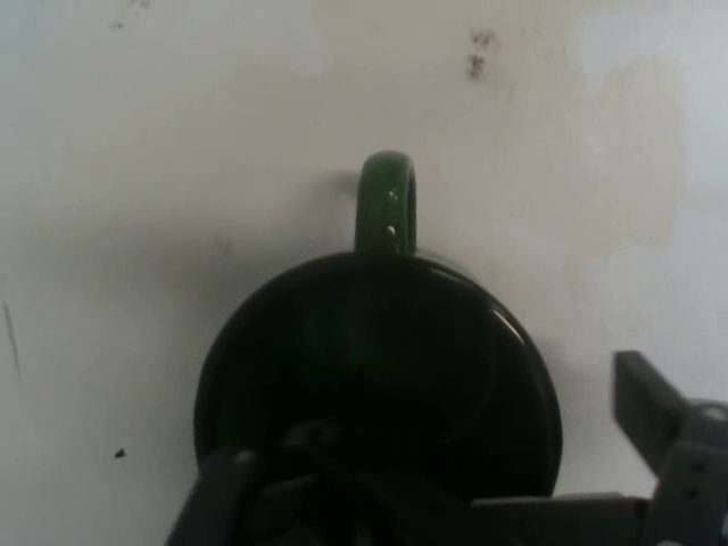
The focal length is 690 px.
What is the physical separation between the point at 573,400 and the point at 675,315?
44 millimetres

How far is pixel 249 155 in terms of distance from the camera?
0.781 feet

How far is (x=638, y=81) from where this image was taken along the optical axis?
22.1 centimetres

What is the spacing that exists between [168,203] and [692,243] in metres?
0.177

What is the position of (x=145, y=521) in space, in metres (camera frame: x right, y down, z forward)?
(-0.083, 0.094, 0.261)

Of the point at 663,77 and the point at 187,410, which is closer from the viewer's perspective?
the point at 663,77

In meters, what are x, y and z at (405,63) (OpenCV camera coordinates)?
(0.013, -0.069, 0.228)

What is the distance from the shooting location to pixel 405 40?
0.745 feet

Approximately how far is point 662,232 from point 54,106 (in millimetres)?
211

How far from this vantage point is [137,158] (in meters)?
0.242

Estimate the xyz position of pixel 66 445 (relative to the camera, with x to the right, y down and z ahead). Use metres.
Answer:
(-0.112, 0.065, 0.260)

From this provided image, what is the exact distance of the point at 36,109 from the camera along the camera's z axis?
24.4 cm

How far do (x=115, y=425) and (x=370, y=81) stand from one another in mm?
155

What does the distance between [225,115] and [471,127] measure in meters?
0.084

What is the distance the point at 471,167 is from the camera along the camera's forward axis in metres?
0.230

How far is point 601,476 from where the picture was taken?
239mm

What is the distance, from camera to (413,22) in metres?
0.226

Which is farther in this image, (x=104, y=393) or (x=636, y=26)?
(x=104, y=393)

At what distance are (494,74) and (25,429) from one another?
0.212 metres

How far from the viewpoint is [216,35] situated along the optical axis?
234 millimetres
